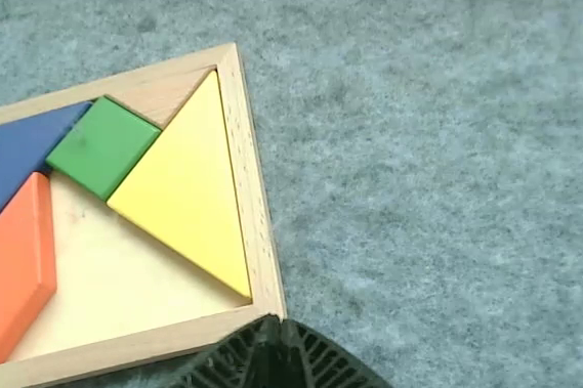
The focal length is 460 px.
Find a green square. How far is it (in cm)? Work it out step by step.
Position in the image: (103, 145)
Opposite edges: (75, 180), (130, 112)
Size in the image = sqrt((130 - 75)^2 + (180 - 112)^2) = 87 px
Real size ≈ 3.4 cm
Distance = focal length * real size / size in the image = 460 * 3.4 / 87 = 18.0 cm
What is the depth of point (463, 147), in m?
0.168
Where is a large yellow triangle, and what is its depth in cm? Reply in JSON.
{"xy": [192, 195], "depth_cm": 16.7}
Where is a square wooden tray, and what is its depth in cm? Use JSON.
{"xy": [263, 250], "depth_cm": 15.7}
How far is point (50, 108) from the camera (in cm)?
19.2
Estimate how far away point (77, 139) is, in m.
0.183
